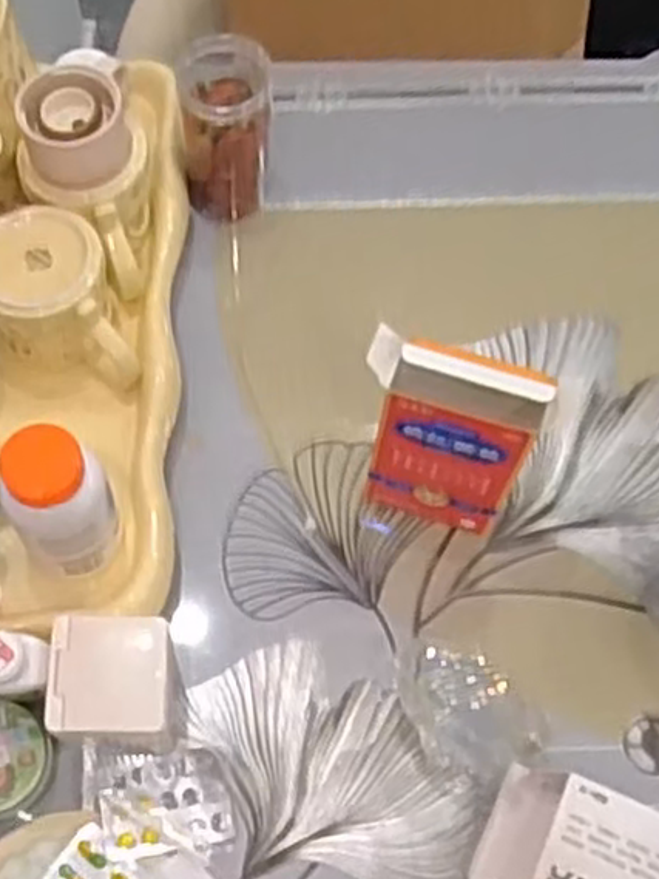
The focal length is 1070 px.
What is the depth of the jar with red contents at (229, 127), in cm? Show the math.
Edge pixels: (221, 33), (229, 221)
True size: about 13.8 cm
Size in the image = sqrt((229 - 221)^2 + (221 - 33)^2) = 188 px
Distance from the camera = focal length * true size / size in the image = 1070 * 13.8 / 188 = 78.5 cm
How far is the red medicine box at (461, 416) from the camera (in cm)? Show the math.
Edge pixels: (369, 344), (554, 402)
True size: about 11.7 cm
Size in the image = sqrt((554 - 369)^2 + (402 - 344)^2) = 194 px
Distance from the camera = focal length * true size / size in the image = 1070 * 11.7 / 194 = 64.5 cm
